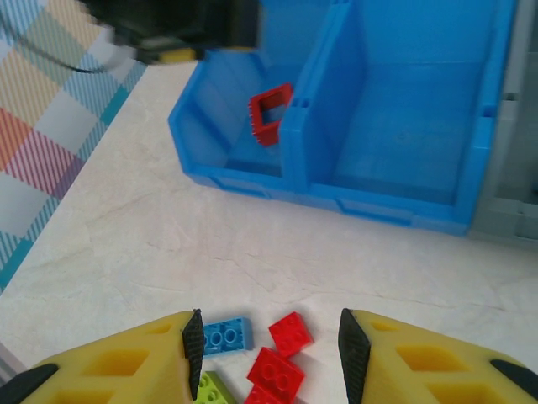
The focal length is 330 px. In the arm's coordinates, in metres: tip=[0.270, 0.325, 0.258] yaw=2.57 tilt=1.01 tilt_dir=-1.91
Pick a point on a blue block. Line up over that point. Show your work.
Blue block: at (230, 336)
Spot straight below the gripper: (365, 367)
Offset right in the picture ≈ -0.128 m
Offset up in the picture ≈ 0.031 m
Picture right, in the arm's axes = (cos(yaw), sin(yaw)) = (cos(2.57), sin(2.57)) = (-0.841, 0.541)
Picture up, in the arm's axes = (-sin(yaw), cos(yaw)) = (-0.541, -0.841)
Move = offset right × picture right + offset up × picture up = -0.128 × (-0.841, 0.541) + 0.031 × (-0.541, -0.841) = (0.091, -0.095) m
Target = tip + move = (0.270, 0.325) + (0.091, -0.095) = (0.361, 0.230) m
Length of the move = √(0.091² + (-0.095)²) = 0.132 m
Lined up before the move (within 0.02 m)? 0.132 ≥ 0.02, so no
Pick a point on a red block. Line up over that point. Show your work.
Red block: at (290, 332)
Spot straight below the gripper: (365, 367)
Offset right in the picture ≈ -0.064 m
Offset up in the picture ≈ 0.030 m
Picture right, in the arm's axes = (cos(yaw), sin(yaw)) = (cos(2.57), sin(2.57)) = (-0.841, 0.541)
Picture up, in the arm's axes = (-sin(yaw), cos(yaw)) = (-0.541, -0.841)
Move = offset right × picture right + offset up × picture up = -0.064 × (-0.841, 0.541) + 0.030 × (-0.541, -0.841) = (0.038, -0.060) m
Target = tip + move = (0.270, 0.325) + (0.038, -0.060) = (0.308, 0.265) m
Length of the move = √(0.038² + (-0.060)²) = 0.071 m
Lined up before the move (within 0.02 m)? 0.071 ≥ 0.02, so no
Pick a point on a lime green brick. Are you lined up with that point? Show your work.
Lime green brick: at (208, 380)
Spot straight below the gripper: (365, 367)
Offset right in the picture ≈ -0.150 m
Offset up in the picture ≈ -0.009 m
Picture right, in the arm's axes = (cos(yaw), sin(yaw)) = (cos(2.57), sin(2.57)) = (-0.841, 0.541)
Picture up, in the arm's axes = (-sin(yaw), cos(yaw)) = (-0.541, -0.841)
Move = offset right × picture right + offset up × picture up = -0.150 × (-0.841, 0.541) + (-0.009) × (-0.541, -0.841) = (0.131, -0.074) m
Target = tip + move = (0.270, 0.325) + (0.131, -0.074) = (0.401, 0.251) m
Length of the move = √(0.131² + (-0.074)²) = 0.150 m
Lined up (within 0.02 m)? 0.150 ≥ 0.02, so no
